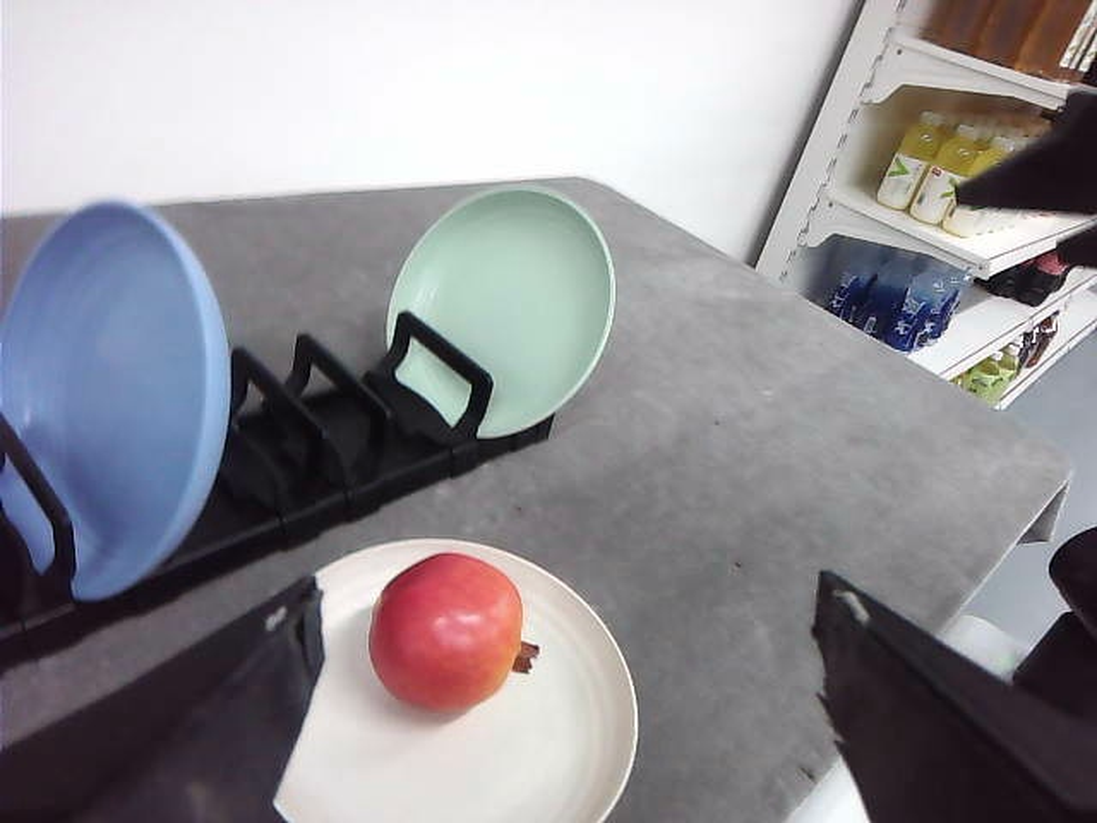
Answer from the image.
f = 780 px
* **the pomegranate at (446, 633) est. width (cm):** 7.7
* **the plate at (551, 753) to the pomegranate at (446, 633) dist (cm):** 9.9
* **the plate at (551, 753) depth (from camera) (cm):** 42.0
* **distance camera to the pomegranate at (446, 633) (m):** 0.380
